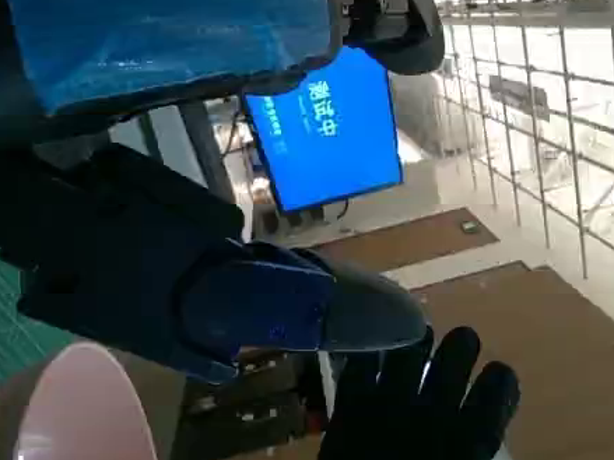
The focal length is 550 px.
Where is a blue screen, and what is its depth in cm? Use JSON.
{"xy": [322, 134], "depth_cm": 134.1}
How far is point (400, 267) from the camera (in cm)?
417.9
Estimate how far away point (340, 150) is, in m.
1.378
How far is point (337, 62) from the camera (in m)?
1.240
